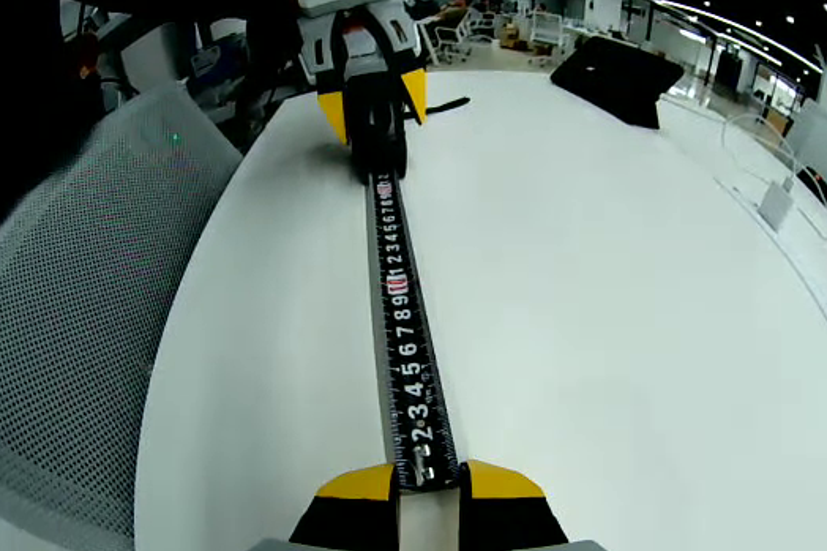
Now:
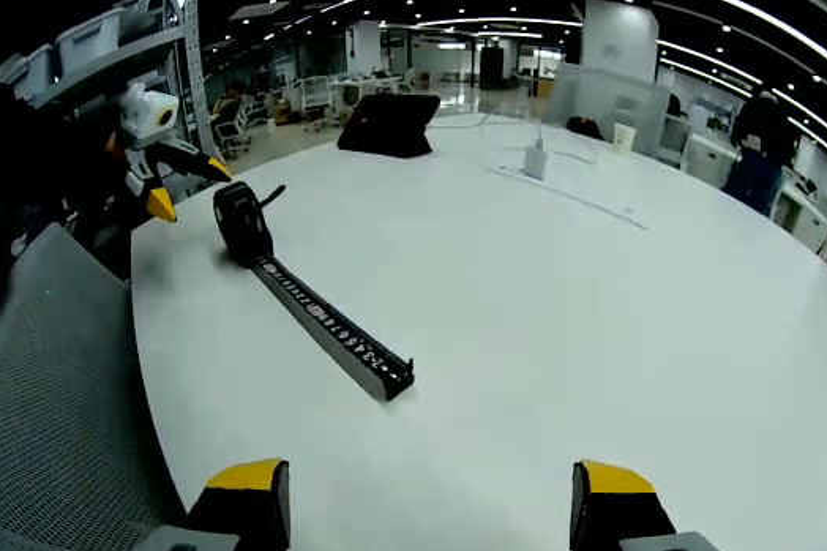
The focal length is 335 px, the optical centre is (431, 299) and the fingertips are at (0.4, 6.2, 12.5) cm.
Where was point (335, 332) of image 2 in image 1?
[397, 322]
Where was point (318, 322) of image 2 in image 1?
[384, 299]
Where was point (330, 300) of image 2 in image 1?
[422, 272]
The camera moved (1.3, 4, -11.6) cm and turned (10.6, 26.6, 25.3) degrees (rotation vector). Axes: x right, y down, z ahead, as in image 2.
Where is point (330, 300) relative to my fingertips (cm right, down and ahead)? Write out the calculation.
Same point in image 1: (422, 272)
Lens distortion: small
With the camera's turn undone = (422, 272) rotated by (-10.6, -26.6, -25.3) degrees = (259, 379)
Disparity in y = 379 - 300 = 79 px
Pixels from centre = 379 - 299 = 80 px
Depth = (focal length × move down - pixels from centre × move ahead) / disparity = (335 × 4 - 80 × (-11.6)) / 79 = (1340 - (-928)) / 79 = 2268 / 79 = 28.7 cm
Right of the camera ≈ -8.9 cm
Down from the camera ≈ 0.1 cm
From the fingertips = (right, down, depth) - fingertips = (-8.9, 0.1, 28.7) - (0.4, 6.2, 12.5) = (-9.3, -6.1, 16.2) cm
Would the fingertips close on that exact spot? no
